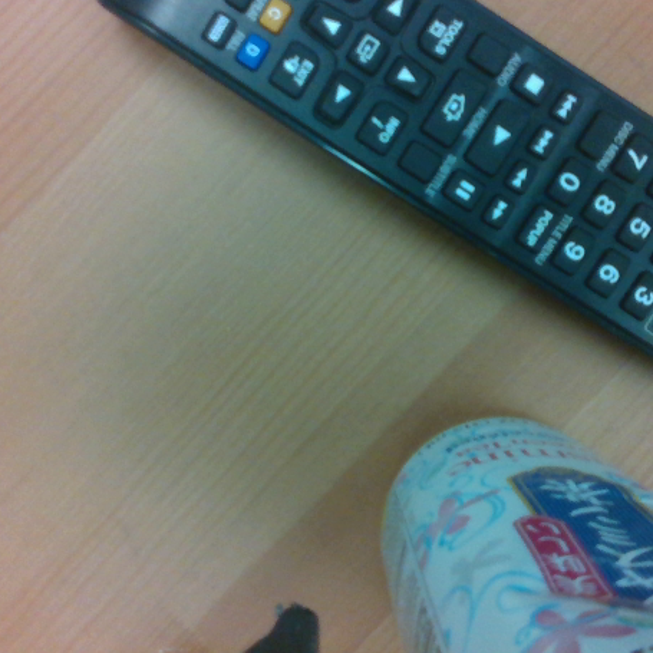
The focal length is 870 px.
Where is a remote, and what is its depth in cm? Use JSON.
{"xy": [378, 60], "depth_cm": 17.7}
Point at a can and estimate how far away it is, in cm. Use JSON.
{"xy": [521, 546], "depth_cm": 12.9}
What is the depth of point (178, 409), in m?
0.200
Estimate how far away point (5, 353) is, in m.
0.197
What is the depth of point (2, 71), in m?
0.195
